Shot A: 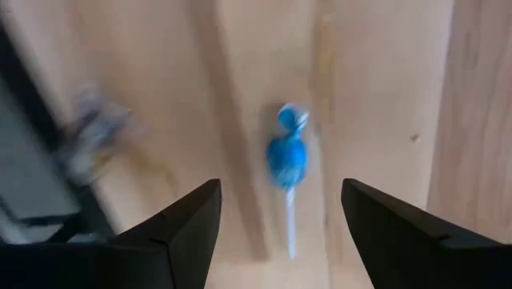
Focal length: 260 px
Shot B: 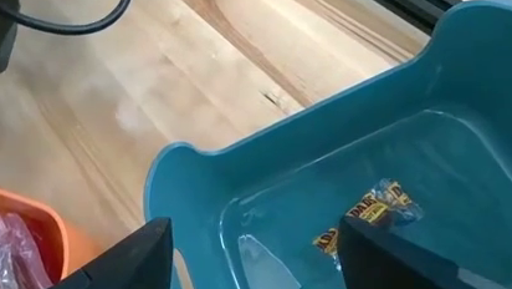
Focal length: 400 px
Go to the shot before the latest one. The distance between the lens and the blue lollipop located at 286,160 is 12.4 centimetres.
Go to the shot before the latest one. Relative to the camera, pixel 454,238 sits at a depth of 6.1 centimetres.
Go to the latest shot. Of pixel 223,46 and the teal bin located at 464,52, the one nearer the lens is the teal bin located at 464,52.
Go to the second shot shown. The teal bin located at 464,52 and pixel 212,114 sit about 16.6 centimetres from each other.
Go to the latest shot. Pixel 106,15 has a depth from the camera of 36.8 centimetres.
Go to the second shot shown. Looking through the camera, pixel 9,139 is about 33.7 centimetres away.
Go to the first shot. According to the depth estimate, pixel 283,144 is 12.5 centimetres from the camera.
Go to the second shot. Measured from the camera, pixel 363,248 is 9.1 centimetres away.
